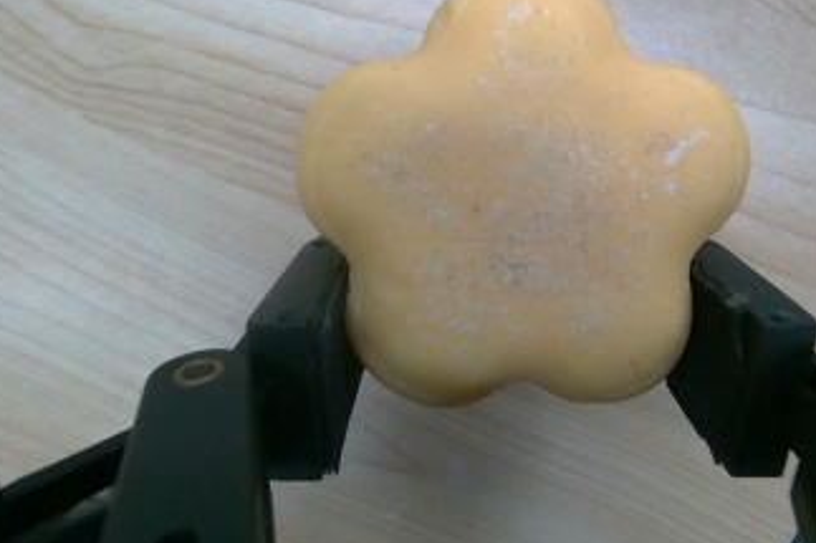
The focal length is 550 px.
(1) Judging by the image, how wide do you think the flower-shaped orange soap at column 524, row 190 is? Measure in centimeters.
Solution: 5.9
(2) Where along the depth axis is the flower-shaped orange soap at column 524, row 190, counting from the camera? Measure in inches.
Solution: 2.8
